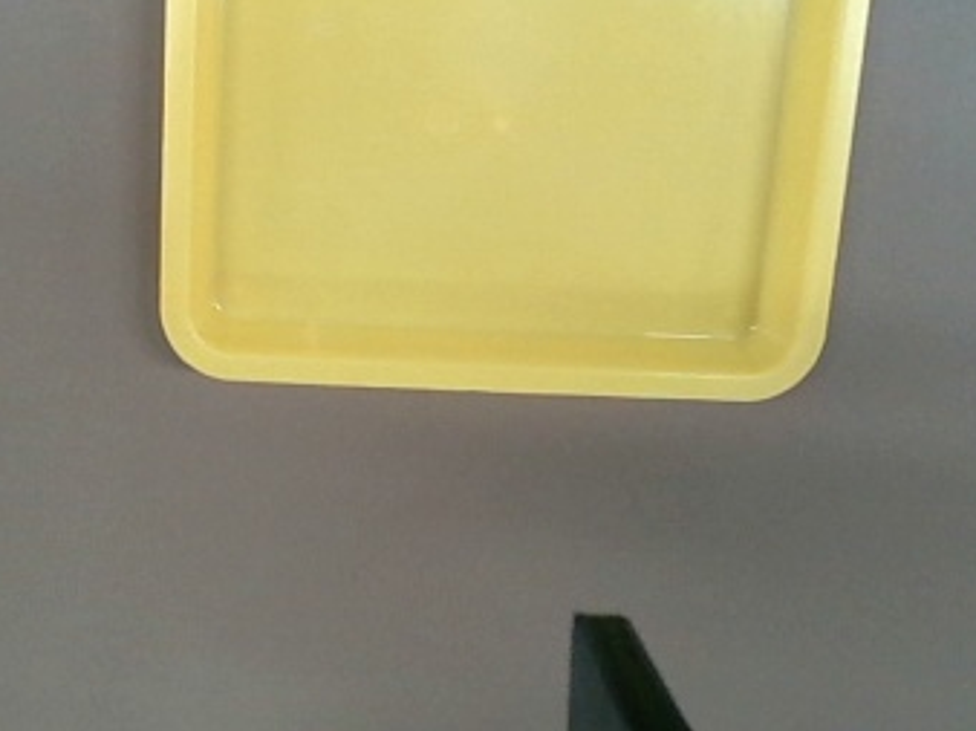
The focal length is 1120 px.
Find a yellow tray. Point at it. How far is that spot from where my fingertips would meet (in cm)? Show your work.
Where the fingertips would meet: pixel (254, 637), depth ≈ 16.4 cm
Yellow tray: pixel (509, 102), depth ≈ 56.3 cm
Ahead = object depth - fingertip depth = 56.3 - 16.4 = 39.9 cm
Right of the fingertips ≈ 10.2 cm
Down from the fingertips ≈ -12.4 cm
Total distance = sqrt(ahead^2 + right^2 + down^2) = sqrt(39.9^2 + 10.2^2 + (-12.4)^2) = 43.0 cm
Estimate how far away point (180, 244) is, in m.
0.554
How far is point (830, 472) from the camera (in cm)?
59.7
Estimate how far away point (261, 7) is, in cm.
55.4
